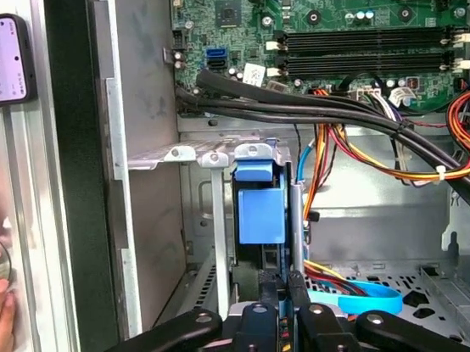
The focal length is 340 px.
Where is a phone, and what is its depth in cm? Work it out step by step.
Location: (11, 74)
Opposite edges: (12, 14), (12, 103)
Apparent size = 103 - 14 = 89 px
Real size: about 7.9 cm
Depth = focal length * real size / apparent size = 340 * 7.9 / 89 = 30.2 cm
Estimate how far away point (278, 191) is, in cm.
15.7
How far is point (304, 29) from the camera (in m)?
0.279
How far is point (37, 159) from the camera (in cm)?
32.6
